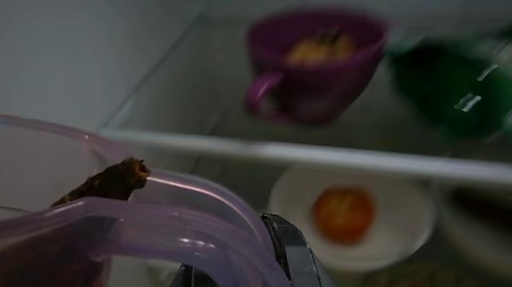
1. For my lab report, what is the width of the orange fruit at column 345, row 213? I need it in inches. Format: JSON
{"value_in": 2.3}
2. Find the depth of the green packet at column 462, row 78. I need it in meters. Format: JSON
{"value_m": 0.255}
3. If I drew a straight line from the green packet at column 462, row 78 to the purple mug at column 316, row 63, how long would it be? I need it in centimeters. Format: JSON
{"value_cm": 9.6}
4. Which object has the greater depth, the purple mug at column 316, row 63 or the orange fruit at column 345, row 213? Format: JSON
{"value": "orange fruit"}
